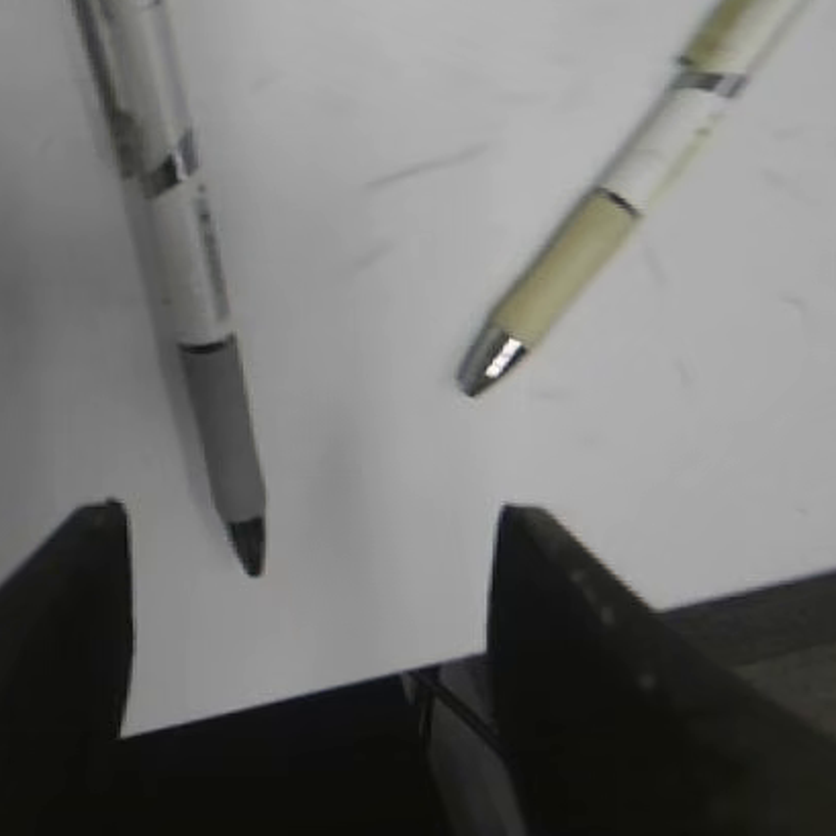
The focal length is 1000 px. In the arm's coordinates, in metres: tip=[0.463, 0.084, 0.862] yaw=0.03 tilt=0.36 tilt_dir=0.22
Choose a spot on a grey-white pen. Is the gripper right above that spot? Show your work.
Grey-white pen: at (168, 223)
Spot straight below the gripper: (147, 350)
Offset right in the picture ≈ 0.006 m
Offset up in the picture ≈ 0.026 m
Picture right, in the arm's axes = (cos(yaw), sin(yaw)) = (cos(0.03), sin(0.03)) = (1.000, 0.030)
Picture up, in the arm's axes = (-sin(yaw), cos(yaw)) = (-0.030, 1.000)
Move = offset right × picture right + offset up × picture up = 0.006 × (1.000, 0.030) + 0.026 × (-0.030, 1.000) = (0.005, 0.026) m
Target = tip + move = (0.463, 0.084) + (0.005, 0.026) = (0.468, 0.110) m
Length of the move = √(0.005² + 0.026²) = 0.026 m
Lined up (within 0.02 m)? 0.026 ≥ 0.02, so no
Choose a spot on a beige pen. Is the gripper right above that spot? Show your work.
Beige pen: at (646, 152)
Spot straight below the gripper: (147, 350)
Offset right in the picture ≈ 0.119 m
Offset up in the picture ≈ 0.034 m
Picture right, in the arm's axes = (cos(yaw), sin(yaw)) = (cos(0.03), sin(0.03)) = (1.000, 0.030)
Picture up, in the arm's axes = (-sin(yaw), cos(yaw)) = (-0.030, 1.000)
Move = offset right × picture right + offset up × picture up = 0.119 × (1.000, 0.030) + 0.034 × (-0.030, 1.000) = (0.118, 0.038) m
Target = tip + move = (0.463, 0.084) + (0.118, 0.038) = (0.581, 0.122) m
Length of the move = √(0.118² + 0.038²) = 0.124 m
Lined up (within 0.02 m)? 0.124 ≥ 0.02, so no
